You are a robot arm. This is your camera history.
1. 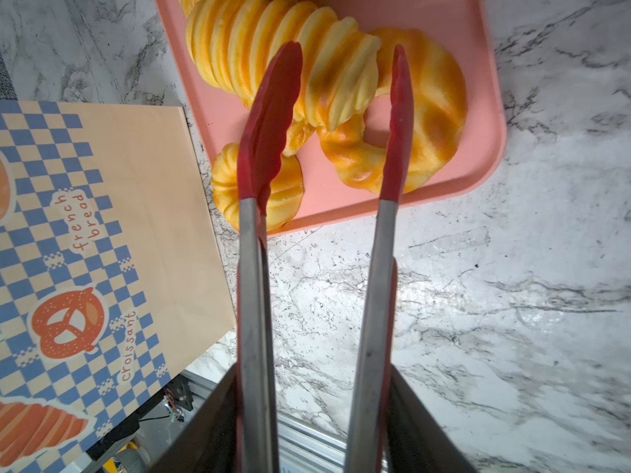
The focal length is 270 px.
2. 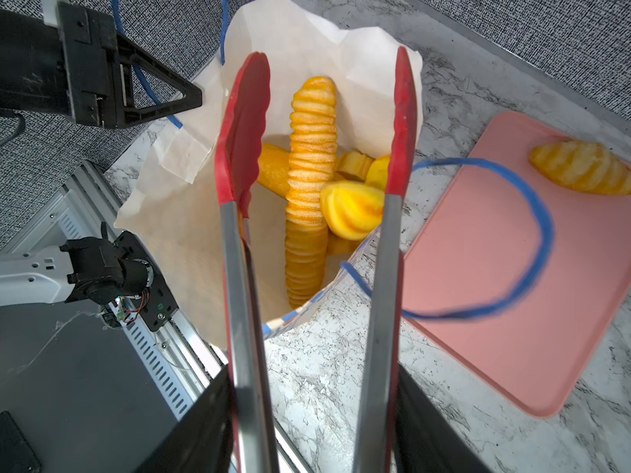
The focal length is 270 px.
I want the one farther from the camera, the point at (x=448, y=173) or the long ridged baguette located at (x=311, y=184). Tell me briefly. Farther: the point at (x=448, y=173)
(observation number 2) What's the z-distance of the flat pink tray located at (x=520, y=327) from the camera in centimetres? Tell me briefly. 39.6 centimeters.
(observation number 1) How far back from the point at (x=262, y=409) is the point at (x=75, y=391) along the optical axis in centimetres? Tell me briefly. 14.9 centimeters farther.
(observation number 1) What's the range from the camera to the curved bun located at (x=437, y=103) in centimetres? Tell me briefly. The depth is 16.3 centimeters.
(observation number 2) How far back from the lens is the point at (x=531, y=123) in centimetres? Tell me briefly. I'd say 44.0 centimeters.
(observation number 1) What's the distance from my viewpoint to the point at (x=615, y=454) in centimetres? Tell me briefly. Depth: 19.6 centimeters.
